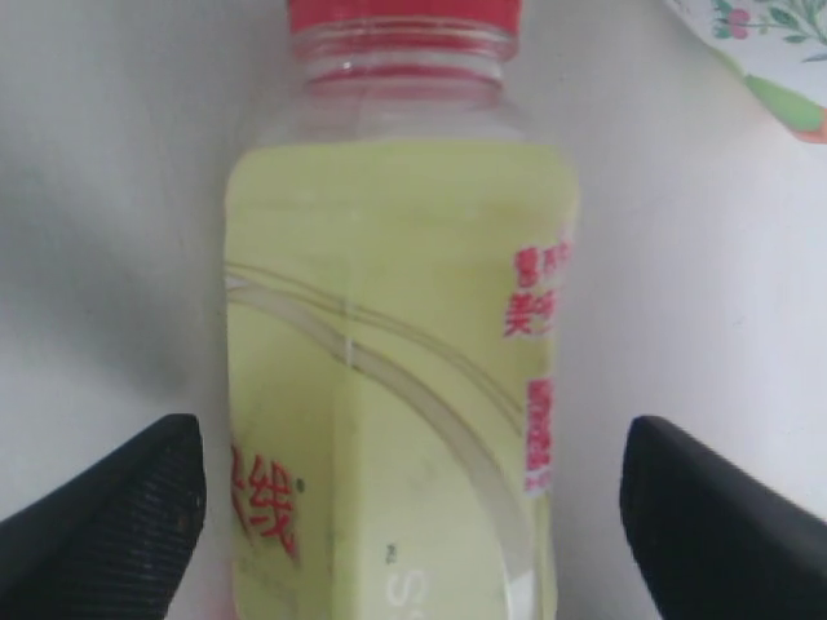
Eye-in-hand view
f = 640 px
What's the left-right separation from the fingertips to the bottle at pixel column 401, row 216? Use cm.
0.3 cm left.
